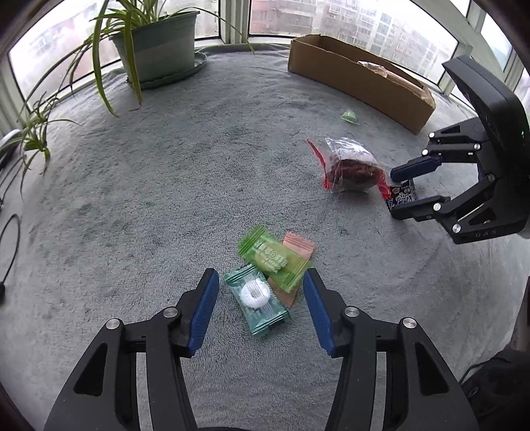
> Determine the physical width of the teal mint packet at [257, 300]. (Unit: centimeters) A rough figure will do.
2
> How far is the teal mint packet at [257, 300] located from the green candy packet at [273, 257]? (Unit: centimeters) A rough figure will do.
3
